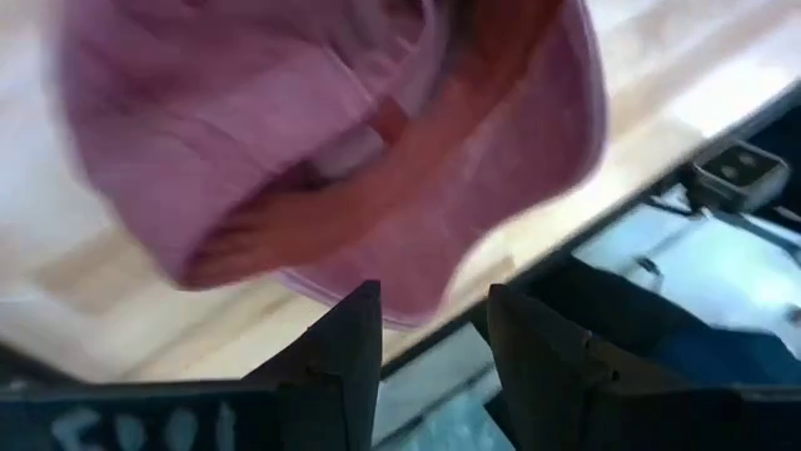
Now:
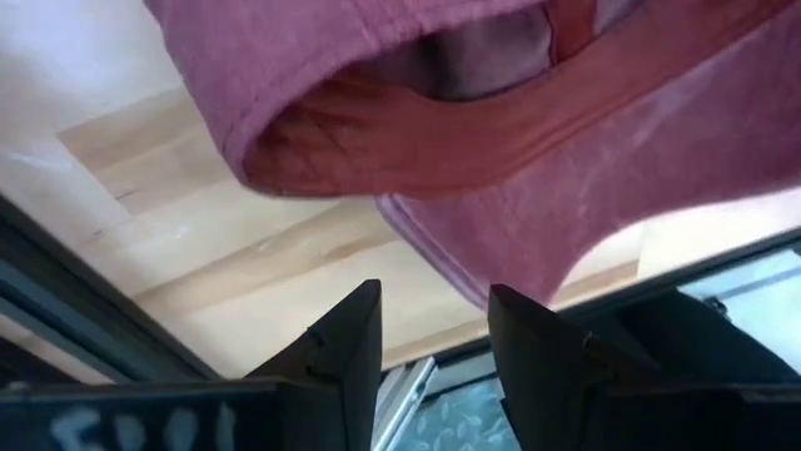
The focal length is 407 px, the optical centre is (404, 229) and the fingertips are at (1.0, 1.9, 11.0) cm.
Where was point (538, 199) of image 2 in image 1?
[406, 236]
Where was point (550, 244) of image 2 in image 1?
[427, 264]
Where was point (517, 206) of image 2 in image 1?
[389, 245]
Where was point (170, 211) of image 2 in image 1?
[124, 311]
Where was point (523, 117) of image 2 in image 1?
[372, 184]
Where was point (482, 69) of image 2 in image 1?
[337, 163]
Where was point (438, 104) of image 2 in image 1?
[311, 193]
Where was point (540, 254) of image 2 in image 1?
[419, 273]
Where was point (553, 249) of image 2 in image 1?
[432, 267]
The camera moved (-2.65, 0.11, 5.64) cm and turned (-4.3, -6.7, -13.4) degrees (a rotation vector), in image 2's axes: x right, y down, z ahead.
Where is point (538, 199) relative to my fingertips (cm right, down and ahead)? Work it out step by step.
Match in image 1: (406, 236)
Lens distortion: small
Without the rotation = (406, 236) rotated by (4.3, 6.7, 13.4) degrees = (455, 211)
Disparity in x = 455 - 538 = -83 px
Pixels from centre = 455 - 404 = 51 px
Depth = (focal length * move right - pixels from centre * move ahead) / disparity = (407 * (-2.65) - 51 * 5.64) / (-83) = (-1078.55 - 287.64) / (-83) = -1366.19 / (-83) = 16.5 cm
Right of the camera = (x - centre x) * depth / focal length = (538 - 404) * 16.5 / 407 = 5.4 cm
Down from the camera = (y - centre y) * depth / focal length = (199 - 229) * 16.5 / 407 = -1.2 cm
Offset = (right, down, depth) - fingertips = (5.4, -1.2, 16.5) - (1.0, 1.9, 11.0) = (4.4, -3.1, 5.5) cm
Would the fingertips close on that exact spot? no
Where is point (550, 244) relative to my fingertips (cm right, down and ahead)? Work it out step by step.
Match in image 1: (427, 264)
Lens distortion: small
Without the rotation = (427, 264) rotated by (4.3, 6.7, 13.4) degrees = (469, 244)
Disparity in x = 469 - 550 = -81 px
Pixels from centre = 469 - 404 = 65 px
Depth = (focal length * move right - pixels from centre * move ahead) / disparity = (407 * (-2.65) - 65 * 5.64) / (-81) = (-1078.55 - 366.6) / (-81) = -1445.15 / (-81) = 17.8 cm
Right of the camera = (x - centre x) * depth / focal length = (550 - 404) * 17.8 / 407 = 6.4 cm
Down from the camera = (y - centre y) * depth / focal length = (244 - 229) * 17.8 / 407 = 0.7 cm
Offset = (right, down, depth) - fingertips = (6.4, 0.7, 17.8) - (1.0, 1.9, 11.0) = (5.4, -1.2, 6.8) cm
Would the fingertips close on that exact spot? no
